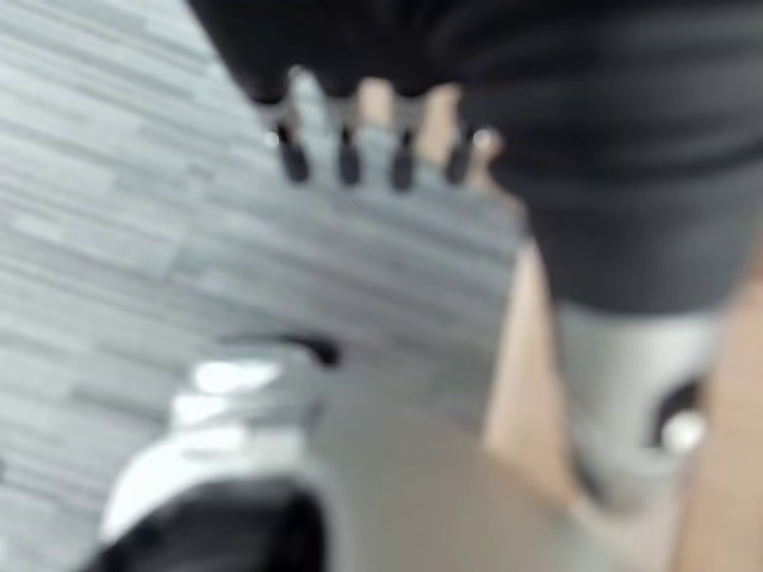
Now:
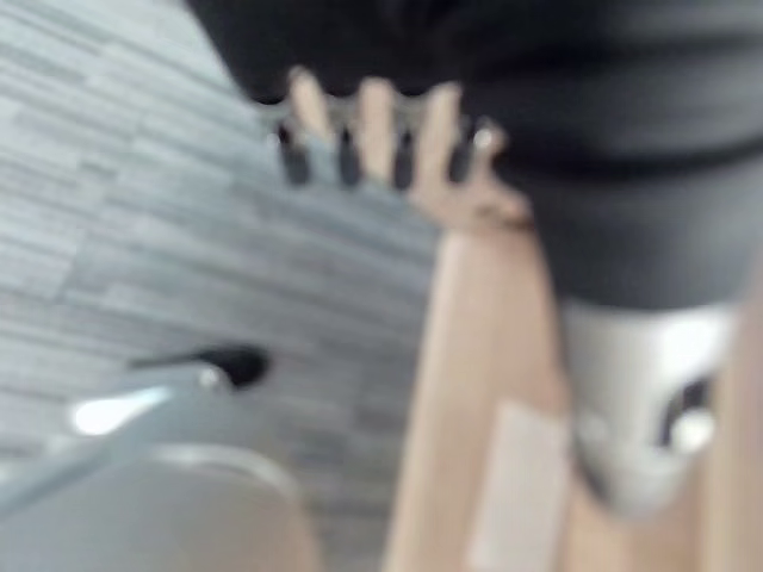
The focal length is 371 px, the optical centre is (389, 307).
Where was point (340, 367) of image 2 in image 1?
[410, 364]
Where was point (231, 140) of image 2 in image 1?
[315, 142]
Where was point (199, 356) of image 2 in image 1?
[276, 342]
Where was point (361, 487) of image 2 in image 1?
hidden
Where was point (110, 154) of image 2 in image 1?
[212, 158]
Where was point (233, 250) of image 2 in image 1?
[311, 243]
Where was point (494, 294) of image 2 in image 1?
hidden
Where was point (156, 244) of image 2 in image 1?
[245, 237]
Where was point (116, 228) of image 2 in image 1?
[213, 222]
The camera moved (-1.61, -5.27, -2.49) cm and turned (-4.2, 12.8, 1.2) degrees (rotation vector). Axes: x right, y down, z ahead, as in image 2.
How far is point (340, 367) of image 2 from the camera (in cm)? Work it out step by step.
Match in image 1: (410, 364)
Lens distortion: small
With the camera's turn undone = (410, 364) rotated by (4.2, -12.8, -1.2) degrees = (328, 337)
Disparity in y = 337 - 367 = -30 px
Pixels from centre = 337 - 307 = 30 px
Depth = (focal length × move down - pixels from centre × move ahead) / disparity = (371 × (-5.27) - 30 × (-2.49)) / (-30) = (-1955.17 - (-74.7)) / (-30) = -1880.47 / (-30) = 62.7 cm
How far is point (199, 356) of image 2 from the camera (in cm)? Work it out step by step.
Match in image 1: (276, 342)
Lens distortion: small
With the camera's turn undone = (276, 342) rotated by (4.2, -12.8, -1.2) degrees = (178, 320)
Disparity in y = 320 - 356 = -36 px
Pixels from centre = 320 - 307 = 13 px
Depth = (focal length × move down - pixels from centre × move ahead) / disparity = (371 × (-5.27) - 13 × (-2.49)) / (-36) = (-1955.17 - (-32.37)) / (-36) = -1922.8 / (-36) = 53.4 cm
